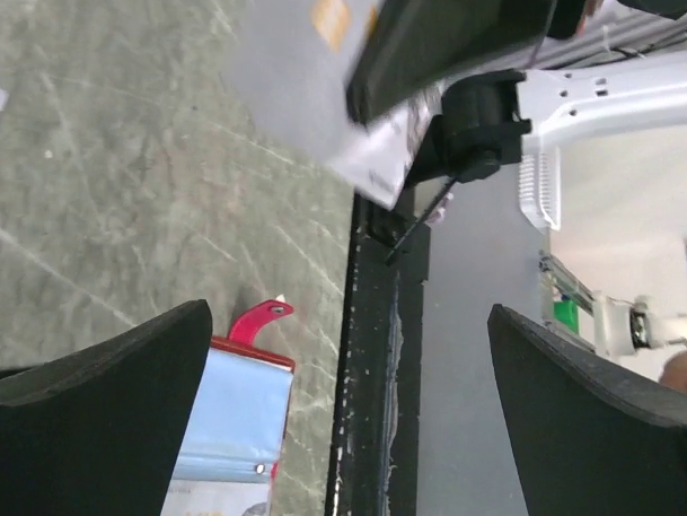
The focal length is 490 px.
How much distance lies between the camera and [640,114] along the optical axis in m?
0.39

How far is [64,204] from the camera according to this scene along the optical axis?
0.901 feet

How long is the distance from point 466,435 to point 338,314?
25.7 cm

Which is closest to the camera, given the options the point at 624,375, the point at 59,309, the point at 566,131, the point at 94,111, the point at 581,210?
the point at 624,375

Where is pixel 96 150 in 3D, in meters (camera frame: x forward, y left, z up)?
(0.293, 0.145, 0.063)

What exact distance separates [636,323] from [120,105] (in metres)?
1.07

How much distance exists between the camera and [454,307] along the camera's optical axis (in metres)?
0.59

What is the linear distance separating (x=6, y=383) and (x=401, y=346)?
0.43 m

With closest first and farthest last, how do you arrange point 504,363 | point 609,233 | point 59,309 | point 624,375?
1. point 624,375
2. point 504,363
3. point 59,309
4. point 609,233

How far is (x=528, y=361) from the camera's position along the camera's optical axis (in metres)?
0.11

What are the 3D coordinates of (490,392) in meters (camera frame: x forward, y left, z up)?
(0.631, -0.193, -0.177)

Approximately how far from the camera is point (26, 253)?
0.843ft

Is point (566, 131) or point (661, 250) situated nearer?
point (566, 131)

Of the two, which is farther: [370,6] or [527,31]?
[527,31]

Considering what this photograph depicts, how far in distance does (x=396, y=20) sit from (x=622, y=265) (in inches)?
100.56

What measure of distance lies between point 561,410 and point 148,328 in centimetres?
9.3

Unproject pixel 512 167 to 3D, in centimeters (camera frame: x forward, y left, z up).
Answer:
(82.2, -29.2, 15.5)

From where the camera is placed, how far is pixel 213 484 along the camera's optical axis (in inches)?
12.09

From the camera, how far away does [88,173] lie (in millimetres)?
287

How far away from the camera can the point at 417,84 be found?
4.86 inches

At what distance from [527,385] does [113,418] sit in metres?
0.09

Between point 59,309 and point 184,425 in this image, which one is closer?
point 184,425

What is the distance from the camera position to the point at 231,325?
0.35 meters
